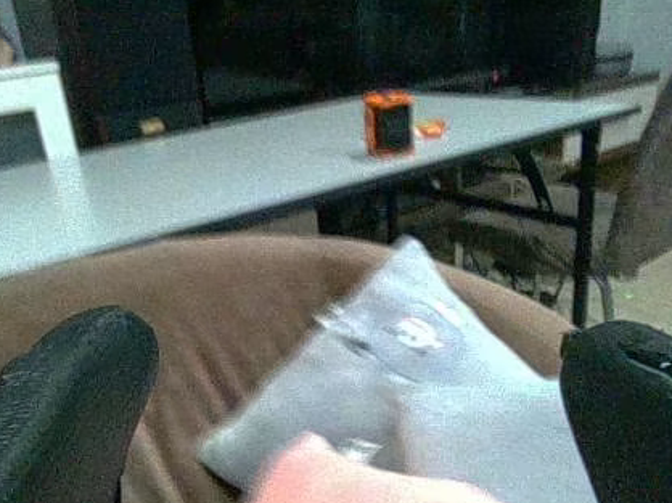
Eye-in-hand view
[request] What is the depth value of the point at (622, 357)? Roughly is fine.
[reply] around 9 cm
[request] What is the depth value of the point at (425, 457)? Roughly is fine.
[reply] around 43 cm
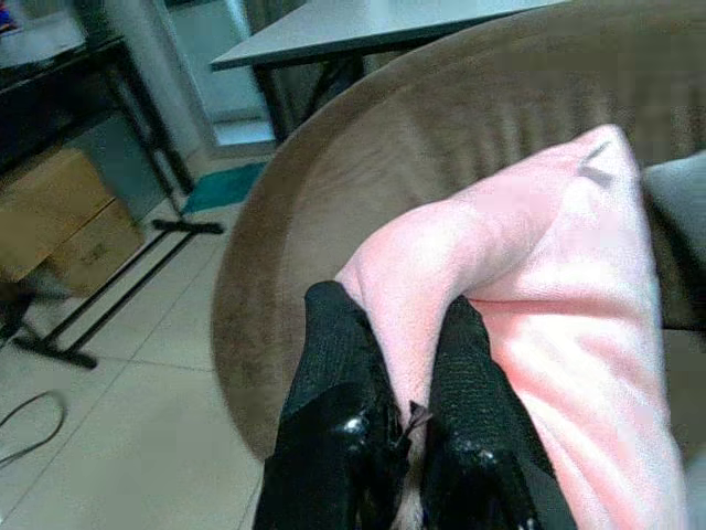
[request] What is the depth value of the point at (469, 72)? Roughly is fine.
[reply] around 52 cm
[request] What is the depth value of the pink pillow seen at (520, 277)? Roughly is fine.
[reply] around 12 cm
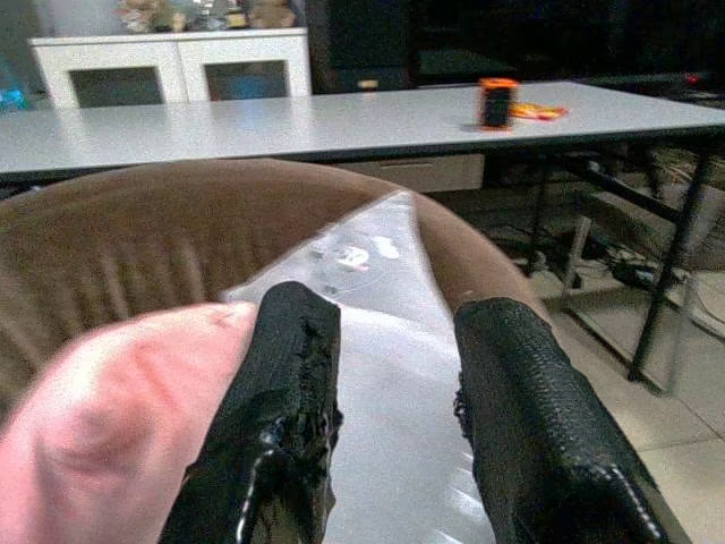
[request] What is the depth value of the point at (382, 360)? Roughly is fine.
[reply] around 36 cm
[request] What is the depth value of the grey pillow seen at (386, 374)? Roughly is fine.
[reply] around 35 cm
